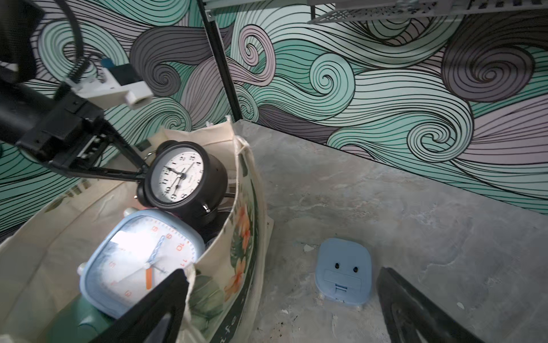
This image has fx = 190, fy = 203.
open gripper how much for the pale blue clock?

The pale blue clock: about 0.090 metres.

